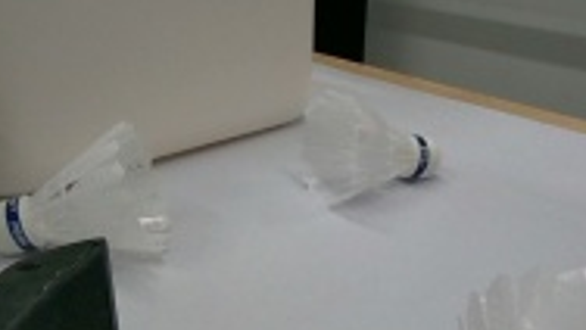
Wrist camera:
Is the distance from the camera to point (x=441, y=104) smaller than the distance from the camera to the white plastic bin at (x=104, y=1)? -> no
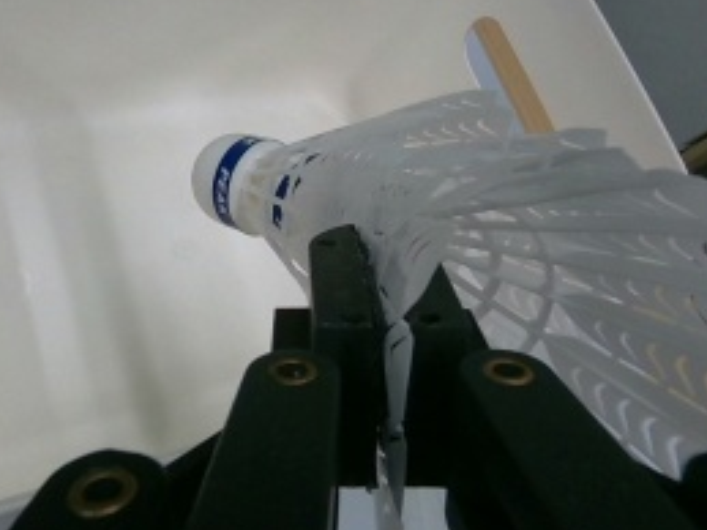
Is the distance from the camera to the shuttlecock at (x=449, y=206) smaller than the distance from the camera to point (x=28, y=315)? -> yes
